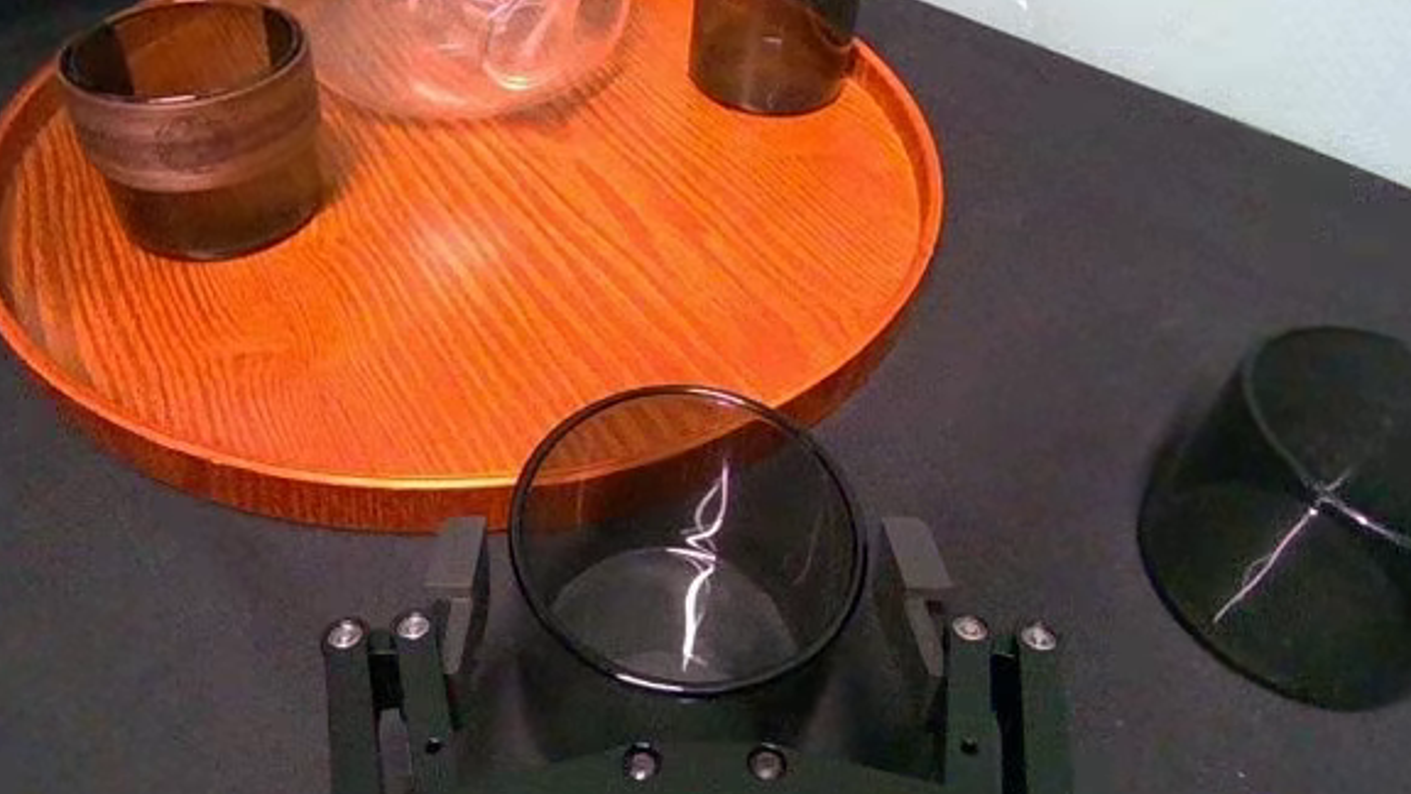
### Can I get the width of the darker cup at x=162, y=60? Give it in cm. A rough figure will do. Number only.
7

